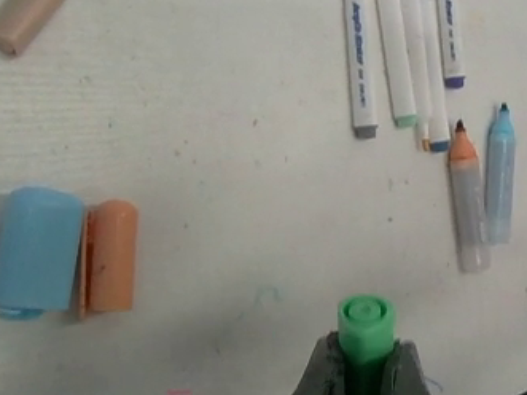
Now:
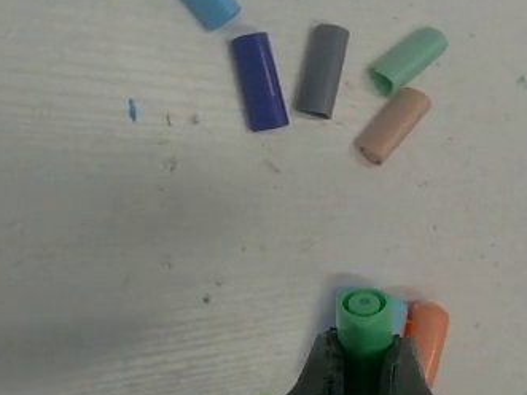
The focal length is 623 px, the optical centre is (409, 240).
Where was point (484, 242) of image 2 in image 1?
[175, 139]
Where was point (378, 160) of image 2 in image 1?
[12, 49]
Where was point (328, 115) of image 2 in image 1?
out of view
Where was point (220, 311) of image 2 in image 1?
out of view
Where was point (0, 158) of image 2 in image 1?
out of view
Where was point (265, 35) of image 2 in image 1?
out of view
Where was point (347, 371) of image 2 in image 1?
on the gripper
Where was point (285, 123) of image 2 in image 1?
out of view
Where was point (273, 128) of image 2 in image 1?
out of view
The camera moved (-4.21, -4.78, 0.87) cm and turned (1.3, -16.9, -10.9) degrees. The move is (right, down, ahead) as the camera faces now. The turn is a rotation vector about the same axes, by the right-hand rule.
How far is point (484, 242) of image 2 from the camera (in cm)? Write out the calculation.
In image 1: (175, 139)
Lens distortion: small
Without the rotation = (175, 139) rotated by (-1.3, 16.9, 10.9) degrees = (388, 136)
Shift in y = 136 - 242 = -106 px
Pixels from centre = 136 - 240 = -104 px
Depth = (focal length * move down - pixels from centre * move ahead) / shift = (623 * (-4.78) - (-104) * 0.87) / (-106) = (-2977.94 - (-90.48)) / (-106) = -2887.46 / (-106) = 27.2 cm
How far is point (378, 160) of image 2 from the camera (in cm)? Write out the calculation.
In image 1: (12, 49)
Lens distortion: too large to triangulate
Depth: about 22.6 cm
